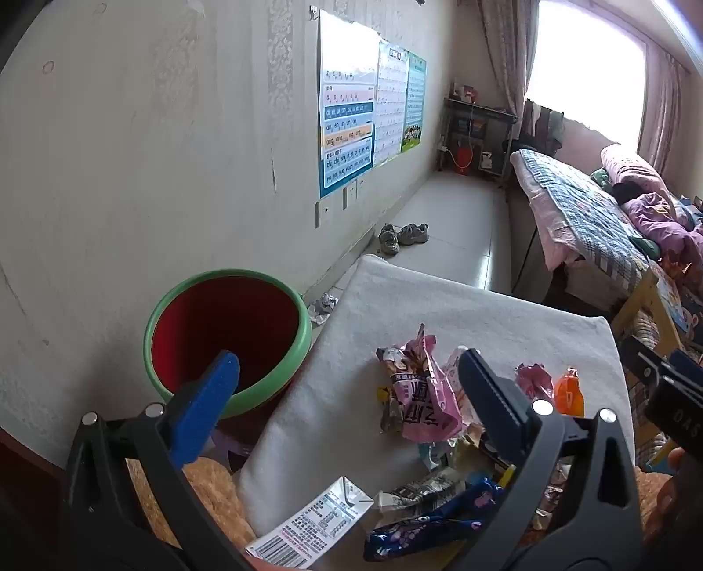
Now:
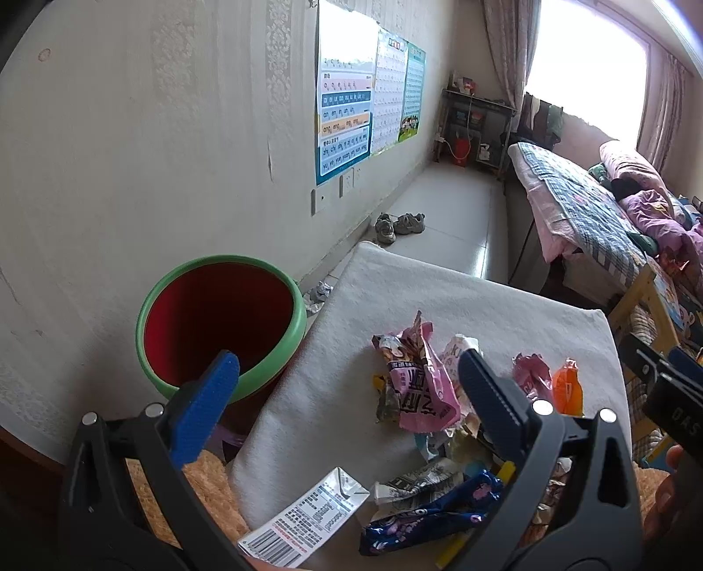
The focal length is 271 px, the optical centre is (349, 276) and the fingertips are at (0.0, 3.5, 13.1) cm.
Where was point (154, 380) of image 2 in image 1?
[160, 391]
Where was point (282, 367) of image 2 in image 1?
[288, 380]
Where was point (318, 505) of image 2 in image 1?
[324, 513]
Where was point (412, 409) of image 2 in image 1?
[415, 420]
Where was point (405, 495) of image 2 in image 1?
[408, 503]
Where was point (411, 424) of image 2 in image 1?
[414, 434]
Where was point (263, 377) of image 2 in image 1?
[270, 389]
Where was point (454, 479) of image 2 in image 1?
[456, 487]
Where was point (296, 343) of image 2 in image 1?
[302, 356]
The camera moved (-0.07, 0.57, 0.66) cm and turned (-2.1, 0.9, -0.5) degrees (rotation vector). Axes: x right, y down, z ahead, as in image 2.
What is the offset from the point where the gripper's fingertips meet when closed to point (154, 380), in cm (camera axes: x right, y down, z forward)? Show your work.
In image 1: (160, 391)
Lens distortion: too large to triangulate
Depth by eye ≈ 23.3 cm
Right of the camera ≈ -22.5 cm
Down from the camera ≈ 12.0 cm
From the fingertips = (right, down, depth) - fingertips = (-22.5, 12.0, 23.3) - (0.0, 3.5, 13.1) = (-22.5, 8.5, 10.2) cm
Between the fingers? no
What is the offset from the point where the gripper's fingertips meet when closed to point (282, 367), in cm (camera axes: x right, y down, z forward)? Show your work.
In image 1: (288, 380)
Lens distortion: small
Corrected for the turn = (288, 380) rotated by (2.1, -0.9, 0.5) degrees = (283, 369)
Shift in y = 369 - 367 = 2 px, too small to triangulate
Depth by eye ≈ 26.5 cm
Right of the camera ≈ -7.1 cm
Down from the camera ≈ 9.6 cm
From the fingertips = (right, down, depth) - fingertips = (-7.1, 9.6, 26.5) - (0.0, 3.5, 13.1) = (-7.1, 6.1, 13.4) cm
Between the fingers? no
